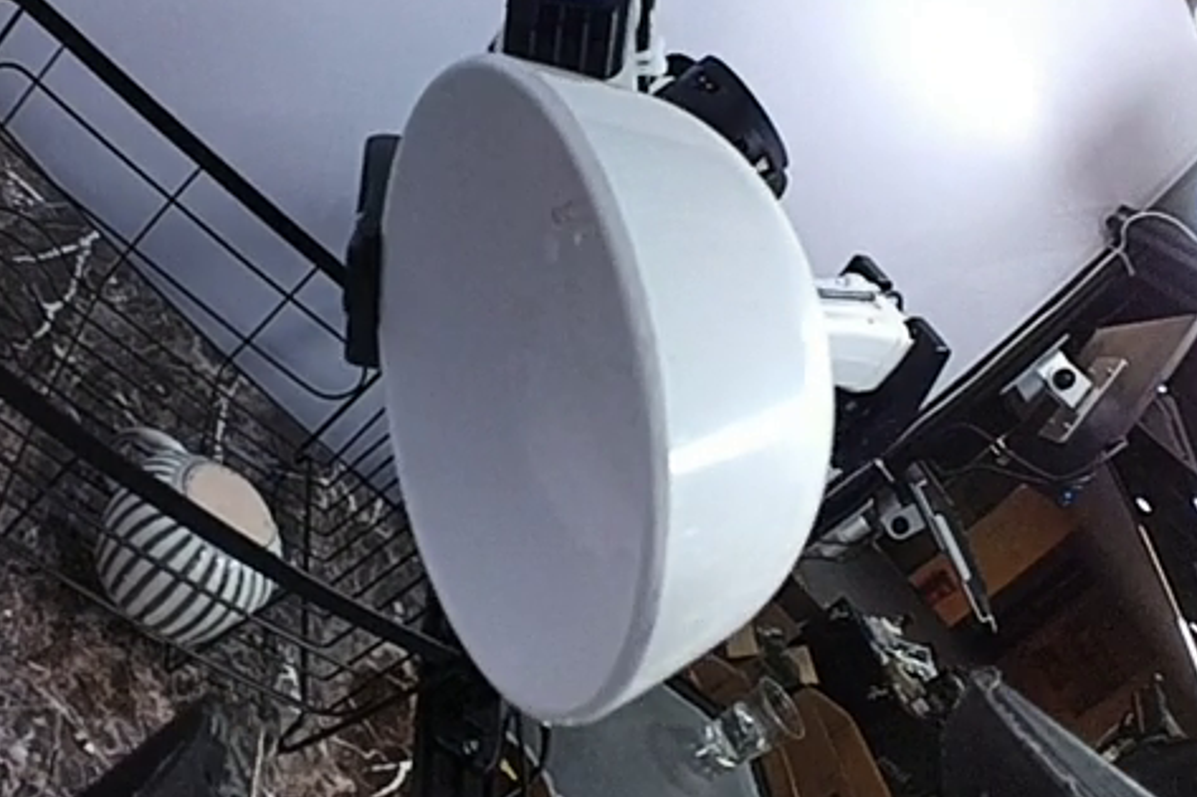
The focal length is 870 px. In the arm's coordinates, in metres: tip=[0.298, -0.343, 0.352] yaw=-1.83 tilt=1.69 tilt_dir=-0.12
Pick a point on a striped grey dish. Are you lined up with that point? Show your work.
Striped grey dish: pixel (178, 585)
Where the gripper would land if lowered vertically: below the image
Offset right in the image ~ -0.020 m
Offset up in the image ~ 0.250 m
Image right, in the arm's axes = (cos(yaw), sin(yaw)) = (cos(-1.83), sin(-1.83)) = (-0.256, -0.967)
Image up, in the arm's axes = (-sin(yaw), cos(yaw)) = (0.967, -0.256)
Move = offset right * image right + offset up * image up = -0.020 * (-0.256, -0.967) + 0.250 * (0.967, -0.256) = (0.247, -0.045) m
Target = tip + move = (0.298, -0.343) + (0.247, -0.045) = (0.545, -0.388) m
Length of the move = sqrt(0.247**2 + (-0.045)**2) = 0.251 m
Lined up (within 0.02 m)? 0.251 >= 0.02, so no
